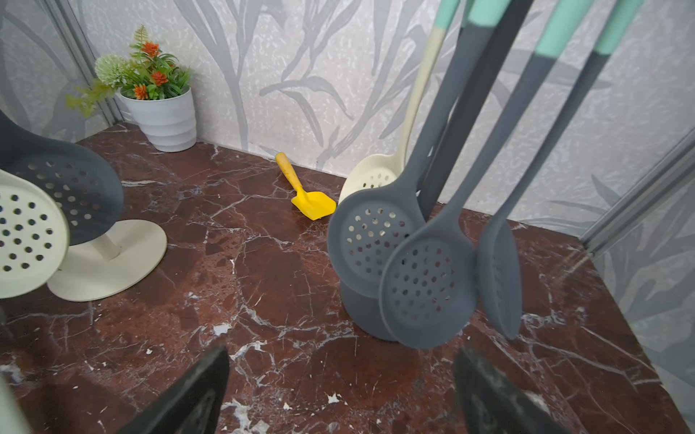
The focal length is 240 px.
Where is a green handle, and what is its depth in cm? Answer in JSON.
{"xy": [575, 14], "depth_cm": 11.3}
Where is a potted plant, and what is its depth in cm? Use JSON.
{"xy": [146, 79], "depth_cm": 47.8}
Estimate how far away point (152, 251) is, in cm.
37.1
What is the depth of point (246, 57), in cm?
50.2
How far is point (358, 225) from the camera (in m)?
0.26
